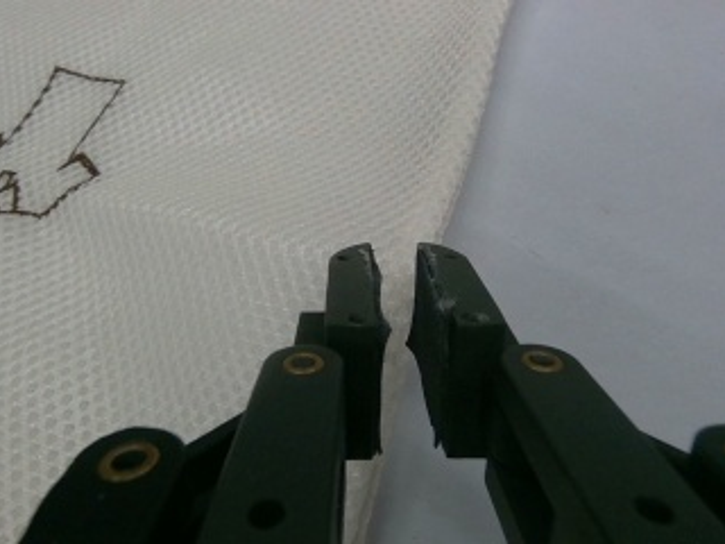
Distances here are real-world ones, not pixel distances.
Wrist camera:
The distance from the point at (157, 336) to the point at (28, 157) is 10.1 cm.
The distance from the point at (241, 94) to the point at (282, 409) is 14.2 cm.
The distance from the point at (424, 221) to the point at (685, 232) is 7.1 cm.
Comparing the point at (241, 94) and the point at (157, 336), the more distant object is the point at (241, 94).
